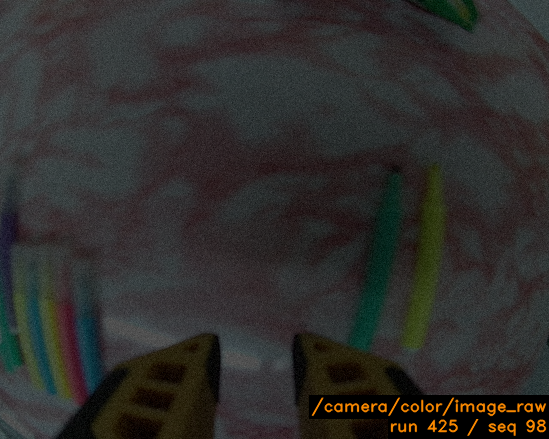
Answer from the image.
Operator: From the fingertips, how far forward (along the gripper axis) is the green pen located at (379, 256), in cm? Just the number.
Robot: 5.7
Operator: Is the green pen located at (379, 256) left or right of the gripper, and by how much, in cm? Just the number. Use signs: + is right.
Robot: 6.4
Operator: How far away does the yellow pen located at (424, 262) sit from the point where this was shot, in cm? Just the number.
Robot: 14.3
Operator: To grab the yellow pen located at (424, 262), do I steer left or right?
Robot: right
